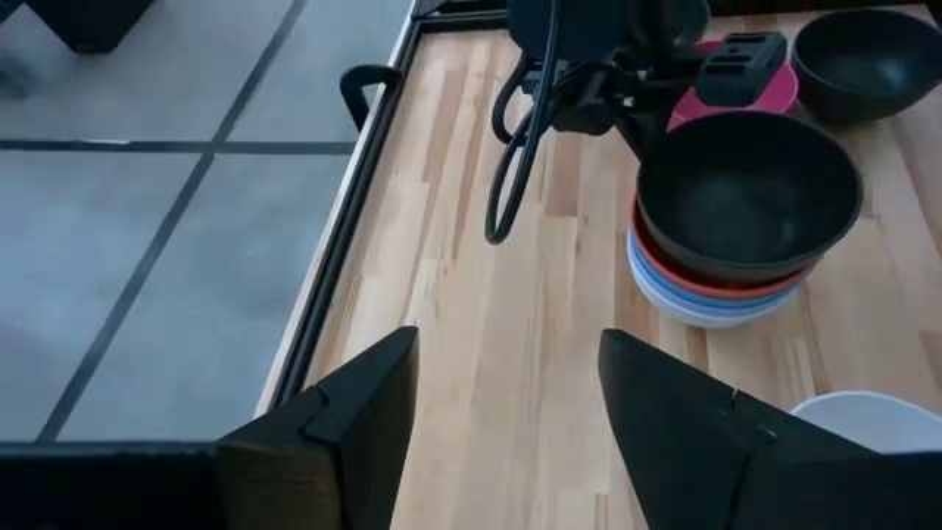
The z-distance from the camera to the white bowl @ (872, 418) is 354 millimeters.
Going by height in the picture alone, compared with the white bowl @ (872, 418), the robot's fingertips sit higher.
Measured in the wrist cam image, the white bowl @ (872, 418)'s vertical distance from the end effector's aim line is 171 millimeters down.
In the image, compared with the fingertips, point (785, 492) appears lower.
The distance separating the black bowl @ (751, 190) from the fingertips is 369 millimeters.
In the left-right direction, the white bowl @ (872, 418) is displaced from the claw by 288 millimeters right.
